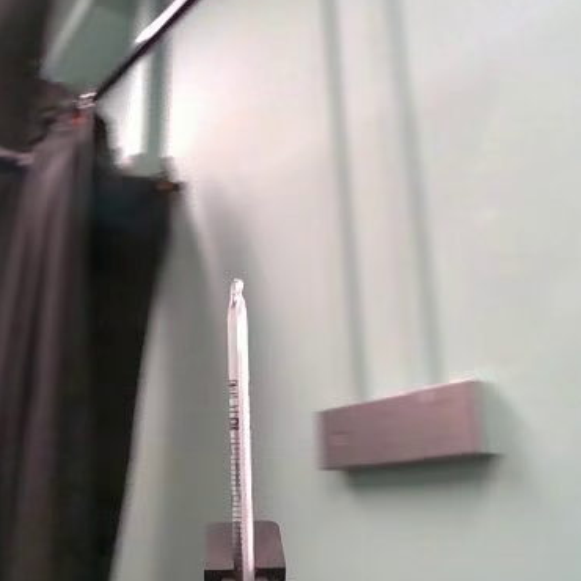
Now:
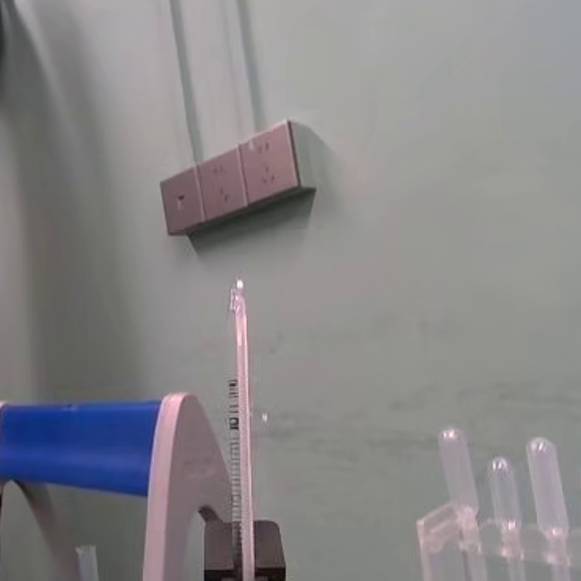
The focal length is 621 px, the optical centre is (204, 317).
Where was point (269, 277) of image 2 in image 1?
[437, 540]
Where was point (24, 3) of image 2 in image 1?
[197, 211]
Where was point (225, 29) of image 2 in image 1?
[400, 269]
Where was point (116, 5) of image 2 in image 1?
[287, 229]
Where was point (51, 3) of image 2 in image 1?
[222, 217]
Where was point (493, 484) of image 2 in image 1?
out of view
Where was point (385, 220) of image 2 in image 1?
out of view
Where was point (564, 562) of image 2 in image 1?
out of view
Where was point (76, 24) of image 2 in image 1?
[244, 239]
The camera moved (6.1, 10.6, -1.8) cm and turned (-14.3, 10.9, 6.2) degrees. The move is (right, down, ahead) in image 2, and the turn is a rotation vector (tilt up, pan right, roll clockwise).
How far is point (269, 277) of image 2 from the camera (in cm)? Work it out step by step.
Same point in image 1: (437, 540)
Lens distortion: small
Corrected for the turn = (437, 540) rotated by (14.3, -10.9, -6.2) degrees = (314, 352)
Disparity in y = 352 - 277 = 75 px
Pixels from centre = 352 - 317 = 35 px
Depth = (focal length * move down - pixels from centre * move ahead) / disparity = (621 * 10.6 - 35 * (-1.8)) / 75 = (6582.6 - (-63)) / 75 = 6645.6 / 75 = 88.6 cm
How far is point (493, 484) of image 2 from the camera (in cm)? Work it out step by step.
Same point in image 1: out of view, so can't triangulate
Estimated depth: about 34.5 cm
